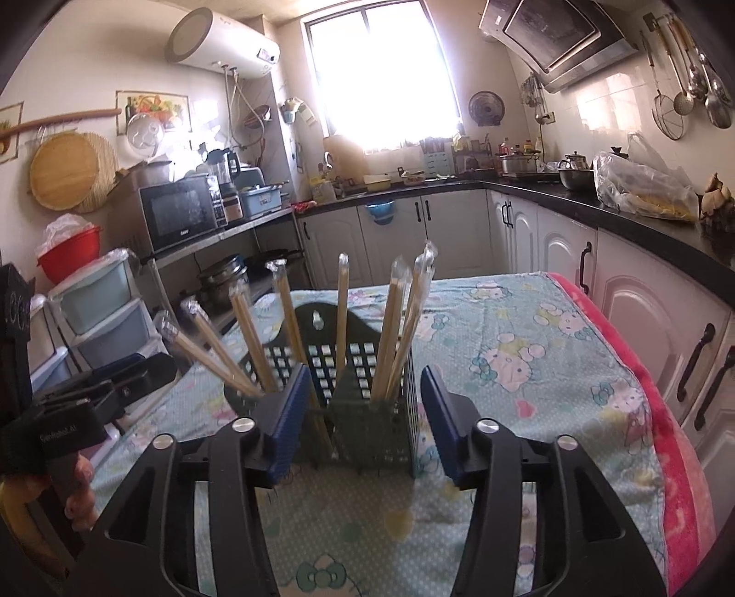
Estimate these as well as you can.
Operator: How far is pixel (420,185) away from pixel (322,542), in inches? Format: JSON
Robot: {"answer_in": 75.9}
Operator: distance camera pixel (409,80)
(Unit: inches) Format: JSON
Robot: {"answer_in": 70.1}
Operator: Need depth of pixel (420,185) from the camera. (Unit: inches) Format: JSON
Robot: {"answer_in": 69.8}
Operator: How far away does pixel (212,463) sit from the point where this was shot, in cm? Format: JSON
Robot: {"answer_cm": 5.7}
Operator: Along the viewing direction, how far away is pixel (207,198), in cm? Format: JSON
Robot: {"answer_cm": 107.9}
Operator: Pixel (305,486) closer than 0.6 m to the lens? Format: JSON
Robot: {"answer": true}
